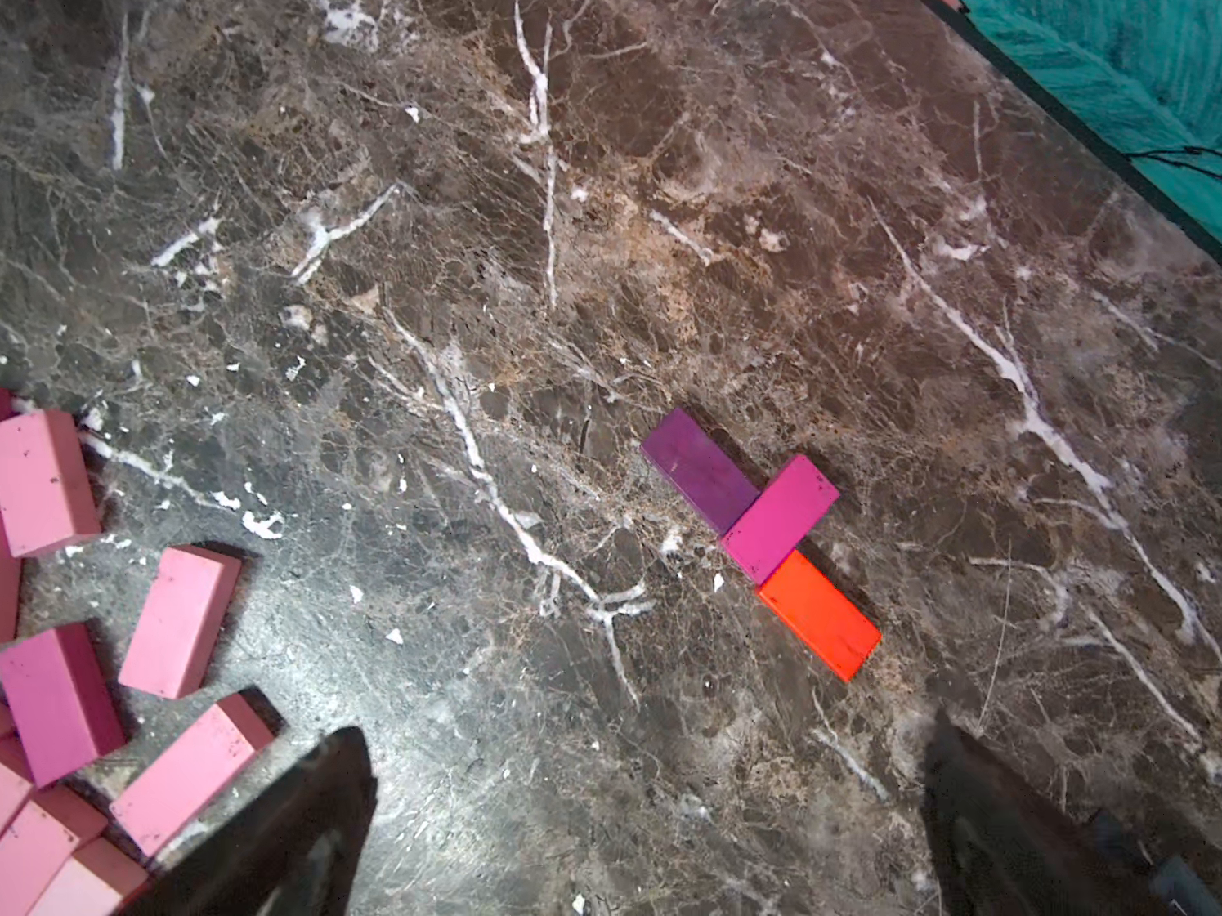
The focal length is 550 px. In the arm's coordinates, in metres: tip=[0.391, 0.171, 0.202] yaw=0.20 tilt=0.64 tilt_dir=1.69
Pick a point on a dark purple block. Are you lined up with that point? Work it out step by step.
Dark purple block: pixel (680, 448)
Going straight down, the gripper lands at: (626, 612)
Error right in the image ~ 0.026 m
Error up in the image ~ 0.077 m
Image right, in the arm's axes = (cos(yaw), sin(yaw)) = (cos(0.20), sin(0.20)) = (0.980, 0.199)
Image up, in the arm's axes = (-sin(yaw), cos(yaw)) = (-0.199, 0.980)
Move = error right * image right + error up * image up = 0.026 * (0.980, 0.199) + 0.077 * (-0.199, 0.980) = (0.010, 0.081) m
Target = tip + move = (0.391, 0.171) + (0.010, 0.081) = (0.401, 0.252) m
Length of the move = sqrt(0.010**2 + 0.081**2) = 0.082 m
Lined up (within 0.02 m)? 0.082 >= 0.02, so no
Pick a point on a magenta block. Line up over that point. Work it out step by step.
Magenta block: pixel (48, 668)
Going straight down, the gripper lands at: (626, 612)
Error right in the image ~ -0.267 m
Error up in the image ~ -0.021 m
Image right, in the arm's axes = (cos(yaw), sin(yaw)) = (cos(0.20), sin(0.20)) = (0.980, 0.199)
Image up, in the arm's axes = (-sin(yaw), cos(yaw)) = (-0.199, 0.980)
Move = error right * image right + error up * image up = -0.267 * (0.980, 0.199) + (-0.021) * (-0.199, 0.980) = (-0.257, -0.074) m
Target = tip + move = (0.391, 0.171) + (-0.257, -0.074) = (0.134, 0.097) m
Length of the move = sqrt((-0.257)**2 + (-0.074)**2) = 0.267 m
Lined up already (within 0.02 m)? 0.267 >= 0.02, so no
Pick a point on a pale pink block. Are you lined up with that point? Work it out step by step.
Pale pink block: pixel (195, 580)
Going straight down, the gripper lands at: (626, 612)
Error right in the image ~ -0.204 m
Error up in the image ~ 0.016 m
Image right, in the arm's axes = (cos(yaw), sin(yaw)) = (cos(0.20), sin(0.20)) = (0.980, 0.199)
Image up, in the arm's axes = (-sin(yaw), cos(yaw)) = (-0.199, 0.980)
Move = error right * image right + error up * image up = -0.204 * (0.980, 0.199) + 0.016 * (-0.199, 0.980) = (-0.203, -0.025) m
Target = tip + move = (0.391, 0.171) + (-0.203, -0.025) = (0.188, 0.146) m
Length of the move = sqrt((-0.203)**2 + (-0.025)**2) = 0.205 m
Lined up (within 0.02 m)? 0.205 >= 0.02, so no
